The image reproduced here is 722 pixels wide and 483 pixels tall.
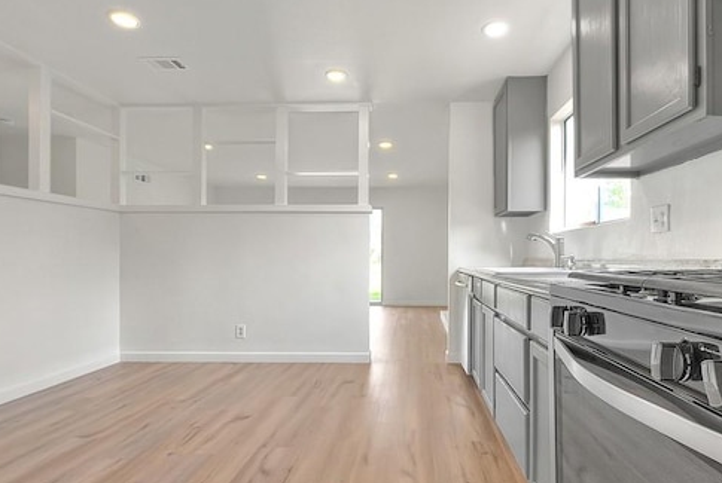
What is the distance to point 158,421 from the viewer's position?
2.77 metres

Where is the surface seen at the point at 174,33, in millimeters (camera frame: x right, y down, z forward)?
(-1152, -1294, 2982)

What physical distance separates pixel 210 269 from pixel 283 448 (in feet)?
8.09

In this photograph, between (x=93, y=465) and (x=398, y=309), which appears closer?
(x=93, y=465)

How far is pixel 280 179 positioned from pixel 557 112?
2.44 meters

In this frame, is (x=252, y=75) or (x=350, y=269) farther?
(x=350, y=269)

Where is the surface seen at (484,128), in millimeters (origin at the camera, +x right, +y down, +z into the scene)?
(1128, -1030, 4302)

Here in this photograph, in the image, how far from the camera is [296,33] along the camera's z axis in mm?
2963

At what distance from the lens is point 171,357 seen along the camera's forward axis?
443cm

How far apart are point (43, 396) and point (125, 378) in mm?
578

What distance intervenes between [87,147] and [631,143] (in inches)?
238

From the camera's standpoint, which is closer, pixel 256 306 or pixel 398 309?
pixel 256 306

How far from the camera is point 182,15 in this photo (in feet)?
8.99

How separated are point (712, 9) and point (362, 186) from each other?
3337 millimetres

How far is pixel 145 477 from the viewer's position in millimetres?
2052

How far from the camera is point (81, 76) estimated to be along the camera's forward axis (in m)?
3.82

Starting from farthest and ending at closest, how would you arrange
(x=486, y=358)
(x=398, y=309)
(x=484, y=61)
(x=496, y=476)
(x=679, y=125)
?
1. (x=398, y=309)
2. (x=484, y=61)
3. (x=486, y=358)
4. (x=496, y=476)
5. (x=679, y=125)

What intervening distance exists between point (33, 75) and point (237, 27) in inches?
71.4

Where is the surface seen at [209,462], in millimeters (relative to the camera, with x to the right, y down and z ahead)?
(-688, 1008, 2189)

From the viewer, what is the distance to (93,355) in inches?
162

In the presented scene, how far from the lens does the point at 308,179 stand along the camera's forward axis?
868cm

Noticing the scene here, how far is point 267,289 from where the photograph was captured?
4442mm

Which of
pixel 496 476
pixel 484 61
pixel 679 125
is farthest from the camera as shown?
pixel 484 61
